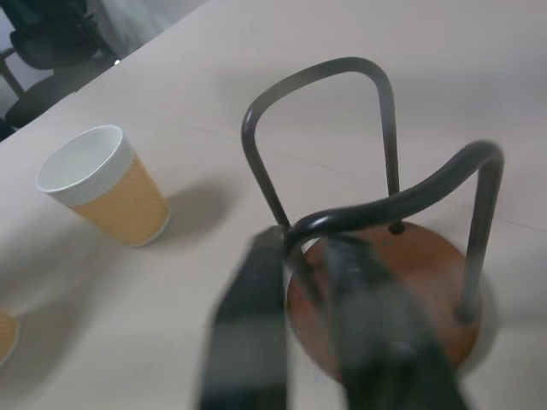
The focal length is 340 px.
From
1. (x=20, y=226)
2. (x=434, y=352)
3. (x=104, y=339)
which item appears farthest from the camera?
(x=20, y=226)

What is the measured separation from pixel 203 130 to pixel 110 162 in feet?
0.542

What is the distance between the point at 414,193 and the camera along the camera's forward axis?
0.264 ft

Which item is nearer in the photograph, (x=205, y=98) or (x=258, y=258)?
(x=258, y=258)

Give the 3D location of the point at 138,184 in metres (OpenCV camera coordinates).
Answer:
(-0.104, -0.017, 0.270)

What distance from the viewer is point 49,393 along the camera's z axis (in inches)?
9.15

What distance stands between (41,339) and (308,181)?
0.821 feet

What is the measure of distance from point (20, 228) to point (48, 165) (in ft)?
0.511

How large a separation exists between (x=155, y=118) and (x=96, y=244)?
0.204 meters

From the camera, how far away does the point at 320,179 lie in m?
0.287

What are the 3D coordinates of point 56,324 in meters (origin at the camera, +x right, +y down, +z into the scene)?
(-0.171, 0.097, 0.270)

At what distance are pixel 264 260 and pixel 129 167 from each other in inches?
8.53

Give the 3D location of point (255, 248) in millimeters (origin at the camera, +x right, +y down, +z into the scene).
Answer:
(-3, 11, 83)

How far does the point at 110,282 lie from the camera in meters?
0.282

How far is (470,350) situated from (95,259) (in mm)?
296

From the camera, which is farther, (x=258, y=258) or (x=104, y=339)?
(x=104, y=339)

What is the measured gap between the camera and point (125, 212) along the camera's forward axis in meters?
0.271

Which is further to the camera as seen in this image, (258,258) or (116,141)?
(116,141)

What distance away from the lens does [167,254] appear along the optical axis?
284 mm

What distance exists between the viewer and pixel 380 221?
0.267ft

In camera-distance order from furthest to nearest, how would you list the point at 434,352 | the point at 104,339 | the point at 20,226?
1. the point at 20,226
2. the point at 104,339
3. the point at 434,352

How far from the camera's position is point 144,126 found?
0.445 meters

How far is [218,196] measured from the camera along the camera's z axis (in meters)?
0.312
